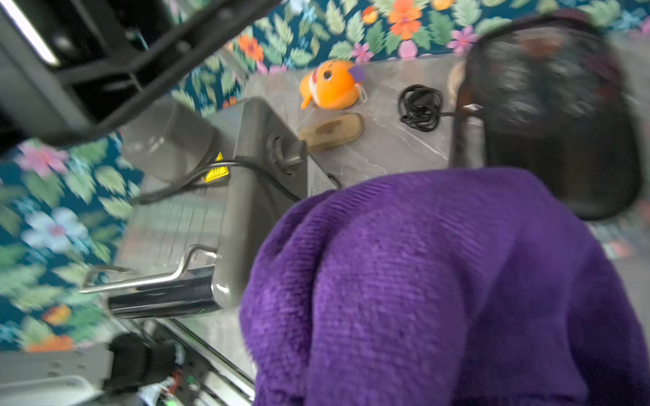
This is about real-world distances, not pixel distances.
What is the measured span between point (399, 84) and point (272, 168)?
43.0 cm

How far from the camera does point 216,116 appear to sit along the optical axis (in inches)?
10.05

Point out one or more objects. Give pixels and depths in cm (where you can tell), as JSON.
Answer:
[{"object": "wooden brush", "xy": [330, 131], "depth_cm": 51.5}, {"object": "cloth", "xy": [439, 281]}, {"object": "coffee machine", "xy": [254, 162], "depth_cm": 22.2}]

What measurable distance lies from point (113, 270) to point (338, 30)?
2.085 ft

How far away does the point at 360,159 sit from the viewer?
49.9cm

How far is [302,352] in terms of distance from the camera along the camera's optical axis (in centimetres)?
5.3

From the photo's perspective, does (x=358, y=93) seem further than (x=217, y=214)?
Yes

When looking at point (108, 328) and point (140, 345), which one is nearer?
point (140, 345)

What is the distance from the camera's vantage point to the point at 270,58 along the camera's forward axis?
751mm

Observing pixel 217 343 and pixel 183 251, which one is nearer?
pixel 183 251

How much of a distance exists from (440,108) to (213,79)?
2.434 feet

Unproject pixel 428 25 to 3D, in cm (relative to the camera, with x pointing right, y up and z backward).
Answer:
(20.4, 35.3, -50.2)

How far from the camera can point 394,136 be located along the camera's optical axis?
19.17 inches

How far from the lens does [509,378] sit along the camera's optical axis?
0.198ft

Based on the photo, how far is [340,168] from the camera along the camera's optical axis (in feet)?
1.675

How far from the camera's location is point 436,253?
51 mm

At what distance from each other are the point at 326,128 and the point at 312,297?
499mm

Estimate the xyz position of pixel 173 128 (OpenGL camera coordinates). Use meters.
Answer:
(-0.145, 0.058, -0.204)
